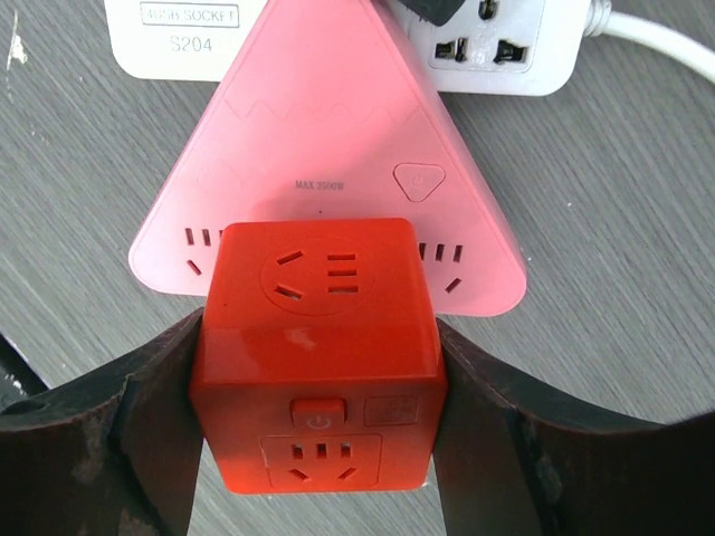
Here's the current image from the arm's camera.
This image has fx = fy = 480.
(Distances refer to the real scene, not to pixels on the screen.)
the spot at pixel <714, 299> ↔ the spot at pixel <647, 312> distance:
2.7 cm
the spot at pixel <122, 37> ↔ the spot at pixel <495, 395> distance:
16.6 cm
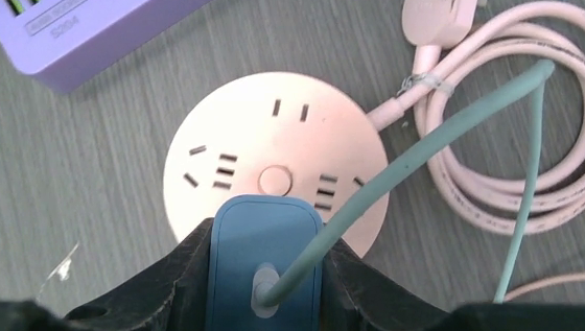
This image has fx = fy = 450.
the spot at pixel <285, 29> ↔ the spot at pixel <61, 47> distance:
11.0 cm
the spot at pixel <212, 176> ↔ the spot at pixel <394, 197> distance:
9.2 cm
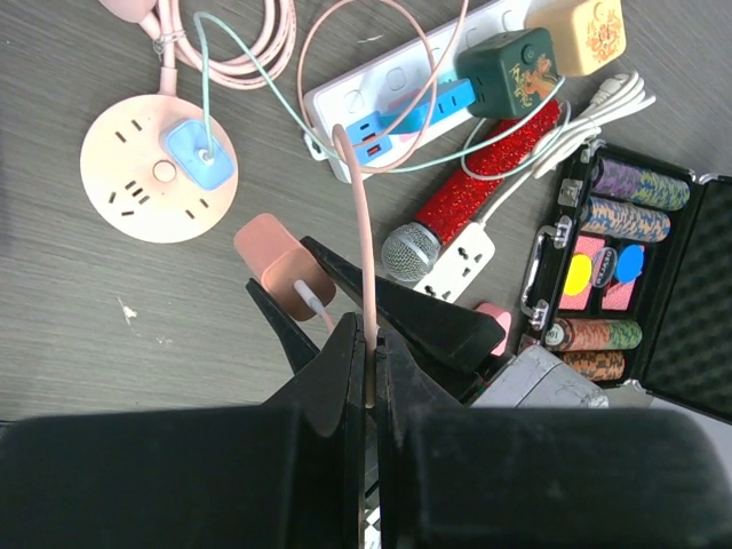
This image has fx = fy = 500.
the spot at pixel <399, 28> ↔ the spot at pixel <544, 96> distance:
13.6 cm
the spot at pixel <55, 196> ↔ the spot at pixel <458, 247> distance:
33.5 cm
